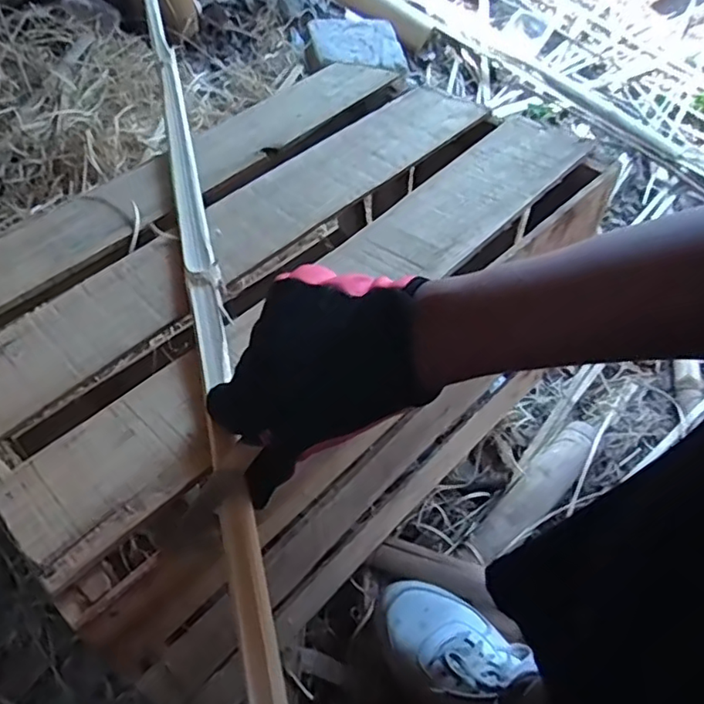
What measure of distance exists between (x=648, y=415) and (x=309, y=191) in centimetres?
63.6

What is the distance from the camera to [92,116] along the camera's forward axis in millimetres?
944

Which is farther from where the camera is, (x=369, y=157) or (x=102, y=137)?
(x=102, y=137)

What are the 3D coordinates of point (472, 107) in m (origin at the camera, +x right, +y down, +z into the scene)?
(0.127, -0.260, 0.641)

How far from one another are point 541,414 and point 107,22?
109.8 cm

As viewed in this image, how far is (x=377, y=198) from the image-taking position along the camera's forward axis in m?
0.813

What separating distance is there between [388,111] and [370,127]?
0.037 meters

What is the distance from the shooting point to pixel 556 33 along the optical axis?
145.7cm

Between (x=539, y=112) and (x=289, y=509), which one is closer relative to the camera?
(x=289, y=509)

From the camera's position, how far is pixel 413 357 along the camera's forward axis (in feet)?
1.052

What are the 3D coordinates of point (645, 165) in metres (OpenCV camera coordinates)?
(0.578, -0.370, 1.226)

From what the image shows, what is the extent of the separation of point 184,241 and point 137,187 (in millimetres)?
115

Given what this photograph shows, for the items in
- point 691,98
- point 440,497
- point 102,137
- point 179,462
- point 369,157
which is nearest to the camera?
point 179,462

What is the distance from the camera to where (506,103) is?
1.310 metres

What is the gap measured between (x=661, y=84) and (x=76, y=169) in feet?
4.123

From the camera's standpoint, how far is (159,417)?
39.7 cm

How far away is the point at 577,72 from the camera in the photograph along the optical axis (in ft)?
4.592

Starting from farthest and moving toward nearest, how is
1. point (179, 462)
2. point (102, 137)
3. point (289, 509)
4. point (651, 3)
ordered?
point (651, 3)
point (102, 137)
point (289, 509)
point (179, 462)

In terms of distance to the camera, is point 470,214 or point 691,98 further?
point 691,98

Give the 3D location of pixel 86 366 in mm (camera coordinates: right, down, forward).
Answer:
(-193, 10, 423)

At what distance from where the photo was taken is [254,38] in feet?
4.187

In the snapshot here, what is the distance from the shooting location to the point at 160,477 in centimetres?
36.7

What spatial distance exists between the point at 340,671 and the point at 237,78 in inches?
42.74
